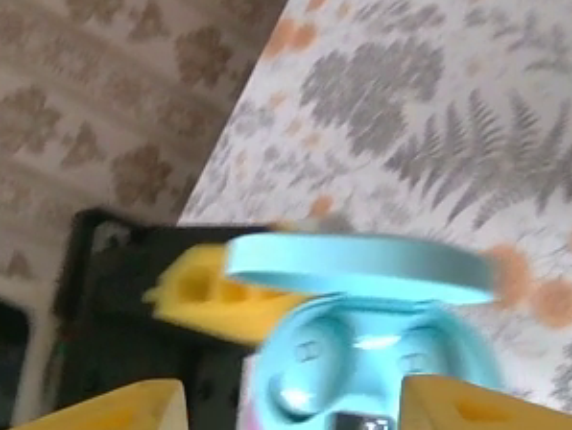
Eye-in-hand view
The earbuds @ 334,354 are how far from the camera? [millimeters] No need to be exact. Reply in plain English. That's 177 millimeters.
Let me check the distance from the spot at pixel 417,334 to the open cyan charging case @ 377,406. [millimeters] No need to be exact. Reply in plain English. They're about 18 millimeters apart.
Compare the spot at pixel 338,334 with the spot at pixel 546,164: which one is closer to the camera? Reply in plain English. The spot at pixel 338,334 is in front.
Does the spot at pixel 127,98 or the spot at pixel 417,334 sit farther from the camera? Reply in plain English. I think the spot at pixel 127,98.
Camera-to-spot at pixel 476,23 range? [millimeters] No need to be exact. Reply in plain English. 548 millimeters.
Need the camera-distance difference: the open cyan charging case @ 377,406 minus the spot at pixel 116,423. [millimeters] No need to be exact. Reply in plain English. 89 millimeters, approximately.
